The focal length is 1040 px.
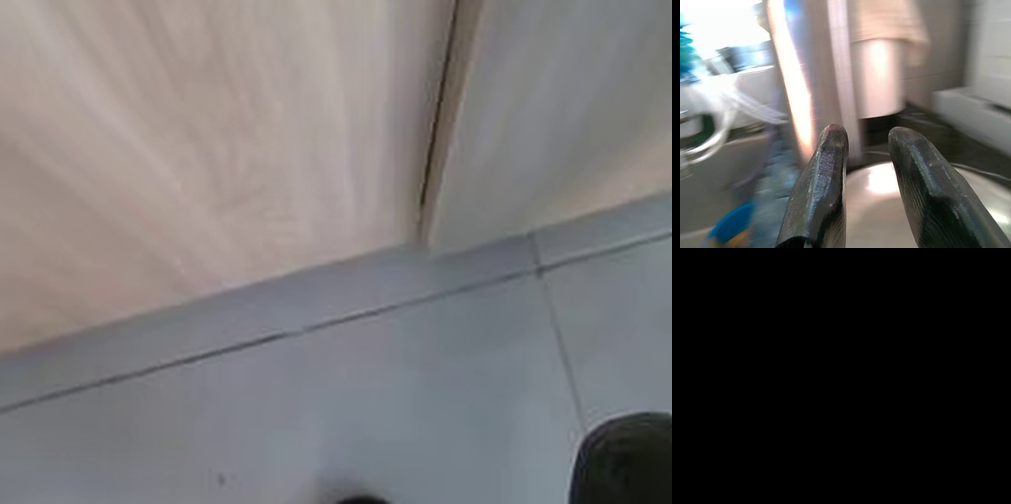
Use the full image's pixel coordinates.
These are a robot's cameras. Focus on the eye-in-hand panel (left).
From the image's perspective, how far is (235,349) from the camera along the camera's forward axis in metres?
0.657

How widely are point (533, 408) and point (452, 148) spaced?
294 millimetres

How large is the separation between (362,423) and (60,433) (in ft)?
0.645

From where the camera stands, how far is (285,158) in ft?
1.294

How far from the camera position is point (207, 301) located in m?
0.662

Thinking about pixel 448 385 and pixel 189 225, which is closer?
pixel 189 225

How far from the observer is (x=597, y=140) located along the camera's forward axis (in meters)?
0.459

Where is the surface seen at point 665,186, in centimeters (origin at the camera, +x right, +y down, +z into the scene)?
(18.4, -3.5, 62.8)

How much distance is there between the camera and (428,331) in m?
0.658

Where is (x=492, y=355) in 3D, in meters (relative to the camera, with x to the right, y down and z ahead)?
(0.094, 0.065, 0.655)

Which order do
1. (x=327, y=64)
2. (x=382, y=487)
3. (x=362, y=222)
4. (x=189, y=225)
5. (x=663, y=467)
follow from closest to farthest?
(x=663, y=467) < (x=327, y=64) < (x=189, y=225) < (x=362, y=222) < (x=382, y=487)

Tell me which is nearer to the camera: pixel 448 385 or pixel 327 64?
pixel 327 64

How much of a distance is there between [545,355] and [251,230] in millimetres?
243

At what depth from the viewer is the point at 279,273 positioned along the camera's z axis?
0.621 m

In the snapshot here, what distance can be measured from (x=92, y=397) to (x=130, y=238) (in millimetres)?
245

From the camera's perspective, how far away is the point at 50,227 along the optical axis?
39.3 cm

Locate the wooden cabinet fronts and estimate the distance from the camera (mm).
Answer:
(3,29), 238 mm

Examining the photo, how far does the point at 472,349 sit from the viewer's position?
2.151ft
